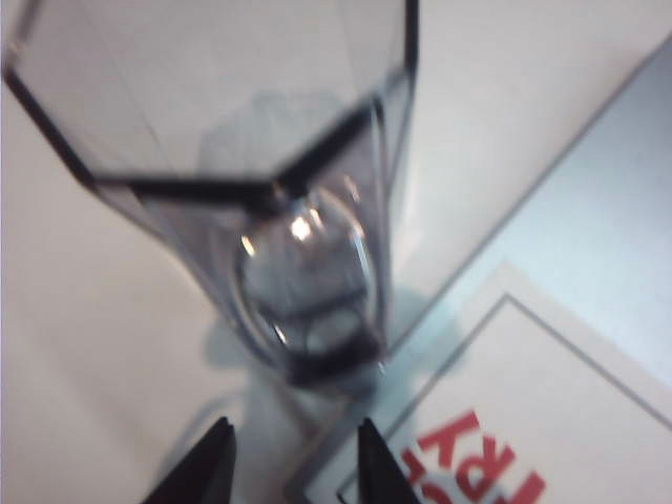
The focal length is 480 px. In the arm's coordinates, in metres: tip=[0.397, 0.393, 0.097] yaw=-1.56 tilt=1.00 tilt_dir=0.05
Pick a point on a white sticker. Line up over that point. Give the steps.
White sticker: at (494, 421)
Where the gripper would land: (321, 450)
Offset right in the picture ~ 0.048 m
Offset up in the picture ~ 0.007 m
Picture right, in the arm's axes = (cos(yaw), sin(yaw)) = (cos(-1.56), sin(-1.56)) = (0.011, -1.000)
Picture up, in the arm's axes = (-sin(yaw), cos(yaw)) = (1.000, 0.011)
Move = offset right * picture right + offset up * picture up = 0.048 * (0.011, -1.000) + 0.007 * (1.000, 0.011) = (0.008, -0.048) m
New position = tip + move = (0.397, 0.393) + (0.008, -0.048) = (0.405, 0.345) m
Distance to move = sqrt(0.008**2 + (-0.048)**2) = 0.049 m
Lined up before the move (within 0.02 m)? 0.049 >= 0.02, so no
